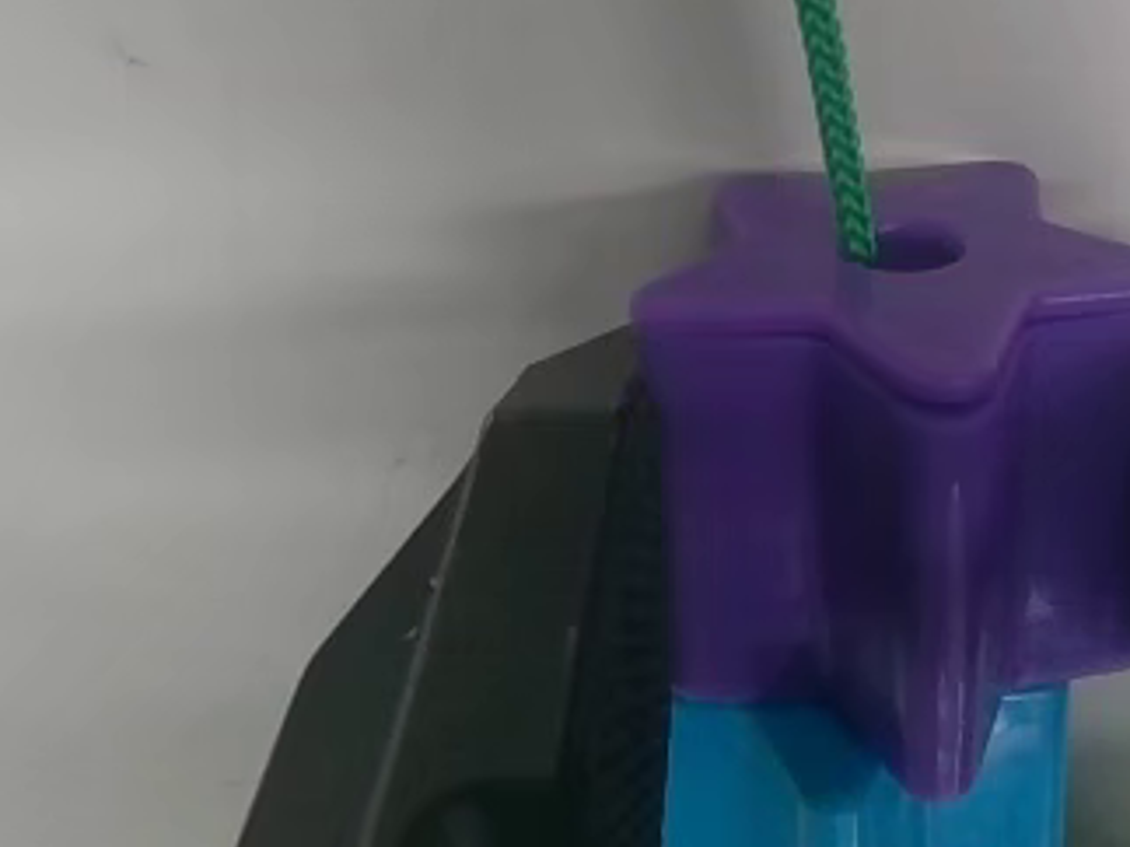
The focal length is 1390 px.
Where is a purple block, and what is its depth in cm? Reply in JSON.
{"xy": [907, 435], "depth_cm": 7.6}
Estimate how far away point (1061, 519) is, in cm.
8.5
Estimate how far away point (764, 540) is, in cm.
8.7
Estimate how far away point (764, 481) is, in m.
0.086
